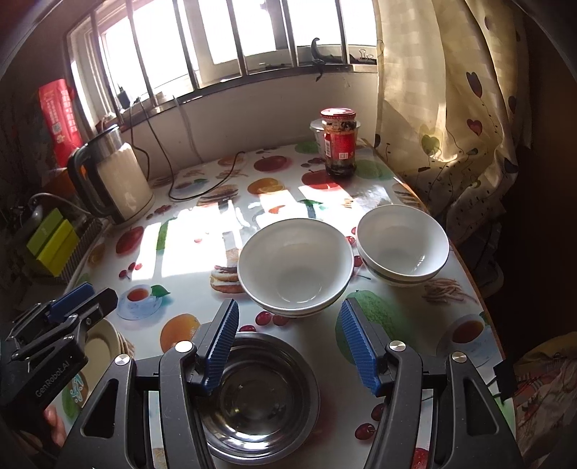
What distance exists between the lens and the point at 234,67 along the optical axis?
47.3cm

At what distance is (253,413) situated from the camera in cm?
16.9

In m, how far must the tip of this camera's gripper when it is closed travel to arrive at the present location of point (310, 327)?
0.12

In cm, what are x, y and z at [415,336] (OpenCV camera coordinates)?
(13.9, 10.0, 19.8)

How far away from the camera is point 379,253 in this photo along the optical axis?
0.867 ft

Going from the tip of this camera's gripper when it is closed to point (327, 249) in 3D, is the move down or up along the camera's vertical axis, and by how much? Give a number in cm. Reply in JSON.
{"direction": "up", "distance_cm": 3.2}

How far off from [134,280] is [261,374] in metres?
0.28

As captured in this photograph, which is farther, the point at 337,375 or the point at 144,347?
the point at 144,347

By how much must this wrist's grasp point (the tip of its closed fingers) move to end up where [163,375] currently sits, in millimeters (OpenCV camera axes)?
(-42, 6, -74)

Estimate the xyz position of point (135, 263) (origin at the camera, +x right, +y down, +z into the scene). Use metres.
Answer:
(-0.288, 0.035, 0.346)

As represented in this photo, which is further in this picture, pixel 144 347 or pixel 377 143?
pixel 377 143

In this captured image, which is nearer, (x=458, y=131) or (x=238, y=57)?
(x=458, y=131)

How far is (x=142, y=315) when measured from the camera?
26.7 cm

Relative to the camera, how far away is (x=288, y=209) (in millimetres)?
377

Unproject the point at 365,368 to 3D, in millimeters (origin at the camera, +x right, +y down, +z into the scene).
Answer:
(30, 49, 74)

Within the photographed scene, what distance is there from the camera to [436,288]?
229 mm

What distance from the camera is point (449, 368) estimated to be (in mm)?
56

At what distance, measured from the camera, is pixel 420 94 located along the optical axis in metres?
0.34

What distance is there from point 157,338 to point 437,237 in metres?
0.38

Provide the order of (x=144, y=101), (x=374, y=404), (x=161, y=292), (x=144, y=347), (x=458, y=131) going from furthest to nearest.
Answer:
(x=144, y=101) > (x=458, y=131) > (x=161, y=292) > (x=144, y=347) > (x=374, y=404)

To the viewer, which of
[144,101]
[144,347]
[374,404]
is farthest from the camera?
[144,101]

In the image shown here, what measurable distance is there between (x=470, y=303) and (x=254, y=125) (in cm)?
63.2

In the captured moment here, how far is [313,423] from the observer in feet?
0.44

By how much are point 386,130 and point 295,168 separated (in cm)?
26.4

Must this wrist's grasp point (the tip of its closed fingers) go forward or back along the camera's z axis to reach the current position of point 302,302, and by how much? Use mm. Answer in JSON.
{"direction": "forward", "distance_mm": 105}

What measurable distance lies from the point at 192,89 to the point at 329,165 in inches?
17.65
